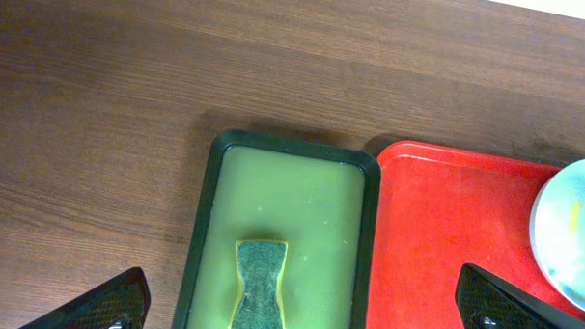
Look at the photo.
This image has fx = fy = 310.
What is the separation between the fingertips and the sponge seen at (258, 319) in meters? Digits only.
0.250
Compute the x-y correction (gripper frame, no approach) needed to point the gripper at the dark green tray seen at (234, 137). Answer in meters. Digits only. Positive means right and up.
-0.081, -0.050
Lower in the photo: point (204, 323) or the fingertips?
point (204, 323)
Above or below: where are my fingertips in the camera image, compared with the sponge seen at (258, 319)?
above
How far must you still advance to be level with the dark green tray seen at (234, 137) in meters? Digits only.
0.270
